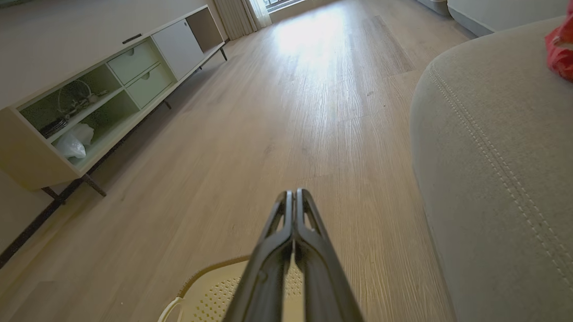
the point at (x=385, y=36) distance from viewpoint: 150.6 cm
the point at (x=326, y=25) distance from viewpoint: 221.9 cm
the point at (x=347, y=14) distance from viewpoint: 225.5 cm
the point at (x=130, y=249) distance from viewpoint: 86.5 cm
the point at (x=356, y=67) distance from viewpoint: 131.3 cm
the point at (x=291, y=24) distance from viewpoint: 277.1 cm
